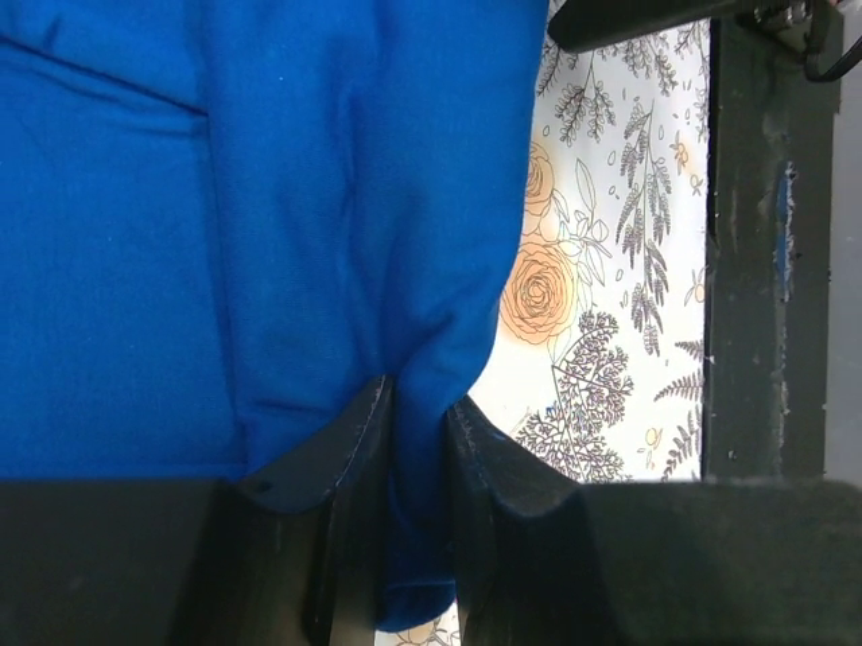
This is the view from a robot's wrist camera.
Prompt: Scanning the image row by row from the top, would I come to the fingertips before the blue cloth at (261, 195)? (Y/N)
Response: N

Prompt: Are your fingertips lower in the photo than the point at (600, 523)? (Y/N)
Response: N

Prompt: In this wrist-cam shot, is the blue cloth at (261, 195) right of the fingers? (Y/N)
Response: N

